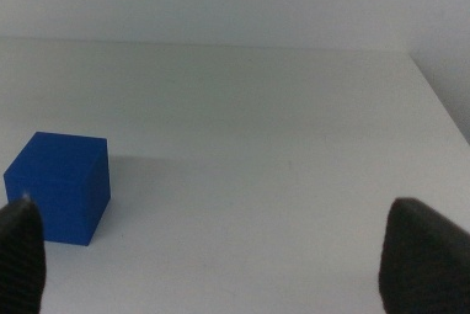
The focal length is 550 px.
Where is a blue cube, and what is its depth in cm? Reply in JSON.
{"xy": [58, 187], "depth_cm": 33.7}
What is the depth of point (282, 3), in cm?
61.3
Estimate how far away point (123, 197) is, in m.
0.399
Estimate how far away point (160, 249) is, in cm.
35.4
